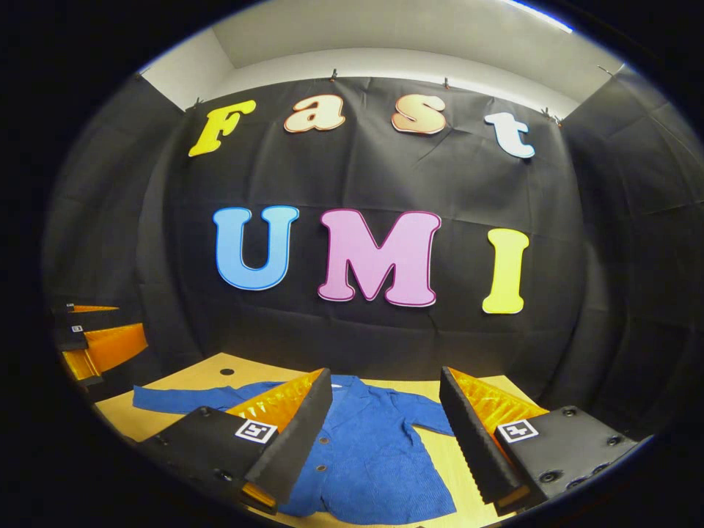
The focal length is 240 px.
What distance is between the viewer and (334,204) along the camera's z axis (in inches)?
28.13

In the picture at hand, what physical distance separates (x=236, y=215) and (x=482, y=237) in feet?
2.718

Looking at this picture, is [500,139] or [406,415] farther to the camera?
[500,139]

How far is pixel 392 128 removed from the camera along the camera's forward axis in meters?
0.718

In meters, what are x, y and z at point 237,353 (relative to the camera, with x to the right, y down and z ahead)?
(-0.466, 0.390, 0.790)

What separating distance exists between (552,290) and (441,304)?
444 millimetres

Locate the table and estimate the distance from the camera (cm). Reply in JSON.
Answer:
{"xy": [207, 374], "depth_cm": 60.2}

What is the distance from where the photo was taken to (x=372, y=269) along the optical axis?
680mm

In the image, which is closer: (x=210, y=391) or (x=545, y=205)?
(x=210, y=391)

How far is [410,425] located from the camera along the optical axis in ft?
1.413

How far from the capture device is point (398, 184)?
2.267ft

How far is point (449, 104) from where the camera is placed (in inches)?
27.24

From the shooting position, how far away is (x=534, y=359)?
621 mm

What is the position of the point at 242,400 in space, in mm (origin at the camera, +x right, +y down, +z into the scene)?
(-317, 412, 484)

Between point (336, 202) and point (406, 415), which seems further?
point (336, 202)

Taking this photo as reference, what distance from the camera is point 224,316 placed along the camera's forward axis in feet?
2.534

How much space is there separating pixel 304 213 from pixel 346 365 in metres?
0.586

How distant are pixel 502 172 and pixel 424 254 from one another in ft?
1.534
